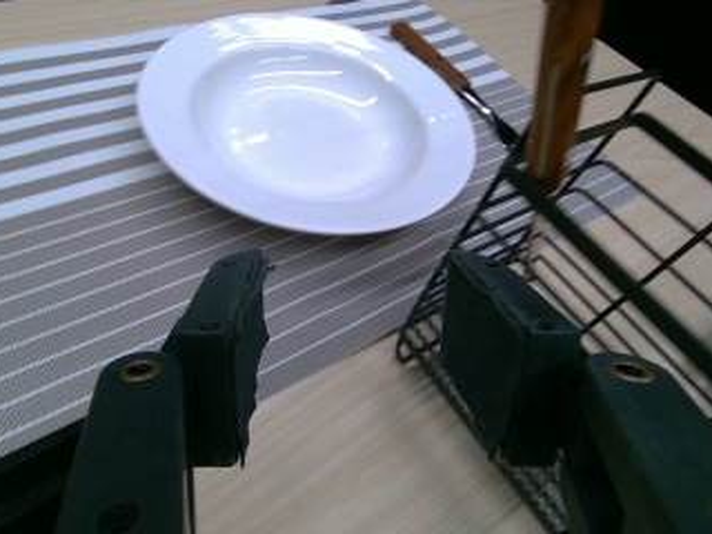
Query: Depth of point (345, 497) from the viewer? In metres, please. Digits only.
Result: 0.205
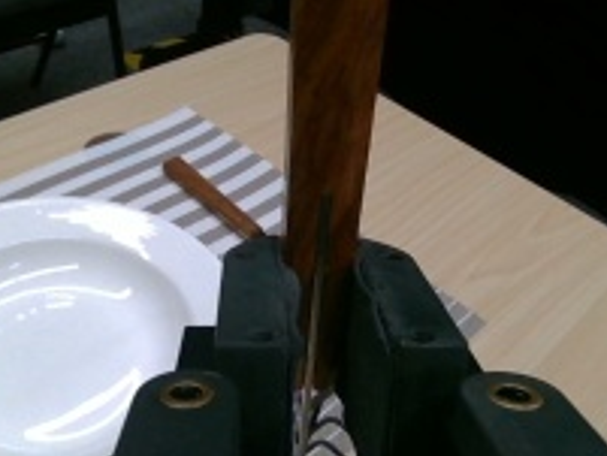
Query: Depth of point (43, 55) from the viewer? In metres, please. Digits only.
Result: 1.603
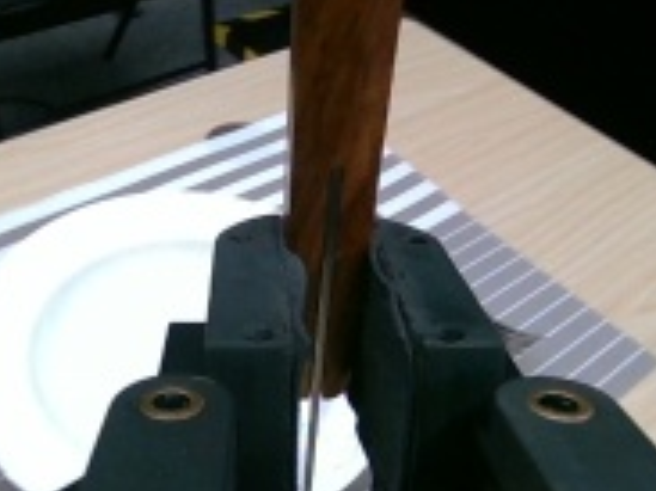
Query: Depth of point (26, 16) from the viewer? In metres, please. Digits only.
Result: 1.099
